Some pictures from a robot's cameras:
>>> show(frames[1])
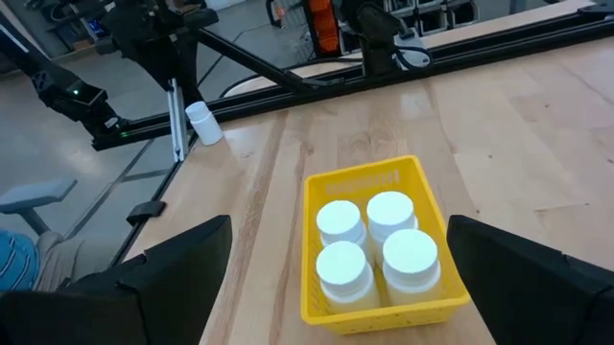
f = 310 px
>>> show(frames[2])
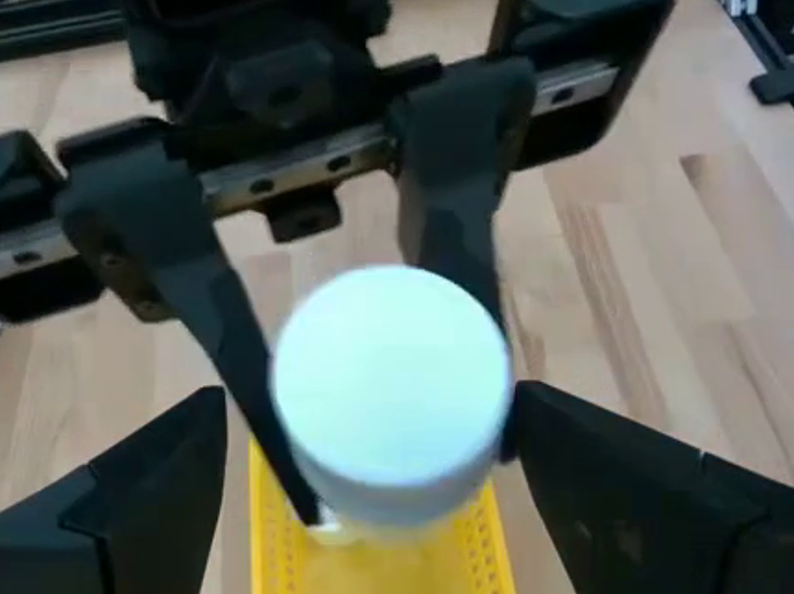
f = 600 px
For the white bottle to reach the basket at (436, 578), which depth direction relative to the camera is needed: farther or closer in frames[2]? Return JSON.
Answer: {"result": "farther"}
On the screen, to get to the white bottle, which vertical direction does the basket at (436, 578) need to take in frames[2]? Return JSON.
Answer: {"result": "up"}
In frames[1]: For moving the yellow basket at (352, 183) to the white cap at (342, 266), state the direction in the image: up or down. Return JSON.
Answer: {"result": "down"}
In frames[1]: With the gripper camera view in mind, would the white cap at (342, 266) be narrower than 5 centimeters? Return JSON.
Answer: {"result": true}
